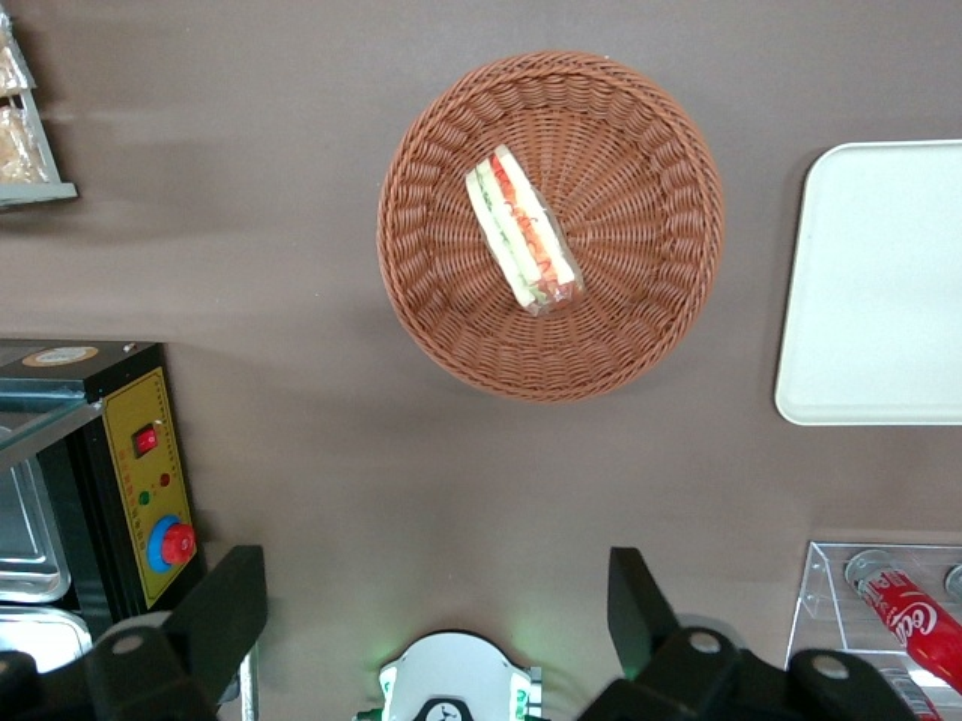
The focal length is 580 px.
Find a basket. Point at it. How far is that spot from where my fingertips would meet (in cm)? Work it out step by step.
Where the fingertips would meet: pixel (441, 555), depth ≈ 16.3 cm
Basket: pixel (639, 293), depth ≈ 54.5 cm
Ahead = object depth − fingertip depth = 54.5 − 16.3 = 38.2 cm
Right of the fingertips ≈ 15.6 cm
Down from the fingertips ≈ -12.2 cm
Distance = √(ahead² + right² + down²) = √(38.2² + 15.6² + (-12.2)²) = 43.0 cm
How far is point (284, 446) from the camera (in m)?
0.640
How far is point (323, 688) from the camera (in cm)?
75.2
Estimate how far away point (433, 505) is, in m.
0.652
